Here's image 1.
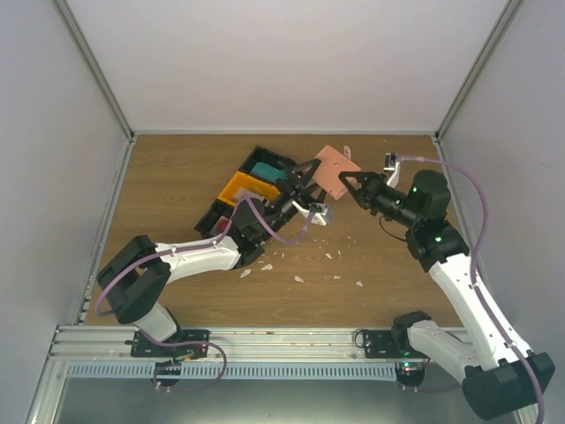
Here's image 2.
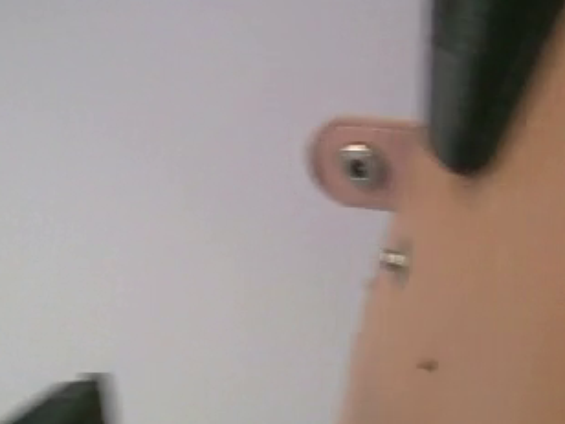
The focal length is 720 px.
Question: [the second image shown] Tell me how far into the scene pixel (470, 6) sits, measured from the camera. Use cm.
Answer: 8 centimeters

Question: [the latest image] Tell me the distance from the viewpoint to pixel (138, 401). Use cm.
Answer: 54 centimeters

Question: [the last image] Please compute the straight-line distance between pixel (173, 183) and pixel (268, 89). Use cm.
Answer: 12 centimeters

